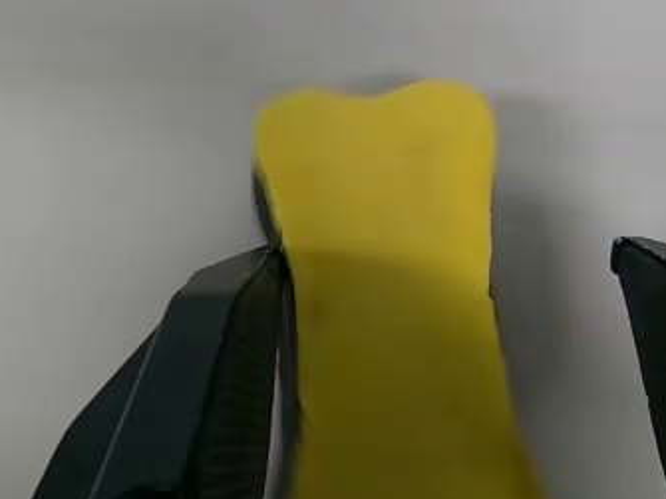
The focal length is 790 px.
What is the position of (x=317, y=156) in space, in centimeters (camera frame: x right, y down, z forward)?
(-0.2, -1.3, 10.8)

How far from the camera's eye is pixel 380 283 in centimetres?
10.0

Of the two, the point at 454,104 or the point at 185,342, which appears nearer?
the point at 185,342

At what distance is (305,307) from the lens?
10.2 cm

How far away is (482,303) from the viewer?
99 millimetres

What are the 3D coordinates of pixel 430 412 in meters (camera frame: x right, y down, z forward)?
(0.012, 0.019, 0.094)

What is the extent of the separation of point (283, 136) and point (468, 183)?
27 millimetres

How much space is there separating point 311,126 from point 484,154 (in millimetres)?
24

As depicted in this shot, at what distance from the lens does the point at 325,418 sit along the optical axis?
0.097 m

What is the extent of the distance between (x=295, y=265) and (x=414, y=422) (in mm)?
26

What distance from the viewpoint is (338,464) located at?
0.311 ft

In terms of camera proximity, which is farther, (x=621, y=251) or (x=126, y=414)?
(x=621, y=251)

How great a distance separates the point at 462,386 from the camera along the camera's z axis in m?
0.094

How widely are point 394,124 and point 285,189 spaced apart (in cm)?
1.7

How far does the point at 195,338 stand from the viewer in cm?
7.4

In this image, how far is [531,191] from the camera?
0.125 m

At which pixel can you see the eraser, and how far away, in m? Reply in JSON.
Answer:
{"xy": [390, 323], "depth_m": 0.098}
